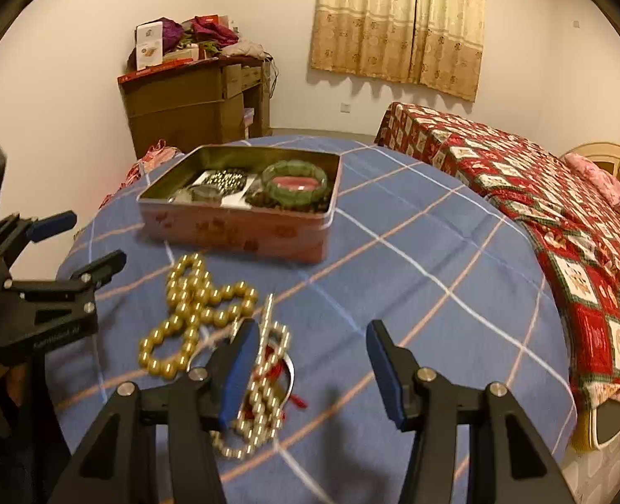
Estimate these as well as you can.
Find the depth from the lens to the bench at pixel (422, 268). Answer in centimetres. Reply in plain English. Measured from the camera, the bench at pixel (422, 268) is 22.6 centimetres away.
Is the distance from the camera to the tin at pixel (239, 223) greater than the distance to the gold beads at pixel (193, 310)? Yes
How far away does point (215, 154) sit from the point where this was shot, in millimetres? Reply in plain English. From the viewpoint of this photo, point (215, 154) is 329 millimetres away.
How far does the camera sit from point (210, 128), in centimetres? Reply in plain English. In this image, the depth of point (210, 128) is roughly 108.4 centimetres.
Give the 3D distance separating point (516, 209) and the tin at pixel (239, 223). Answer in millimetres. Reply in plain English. From point (516, 209) to the tin at pixel (239, 223) it is 484 millimetres.
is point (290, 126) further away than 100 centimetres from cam Yes
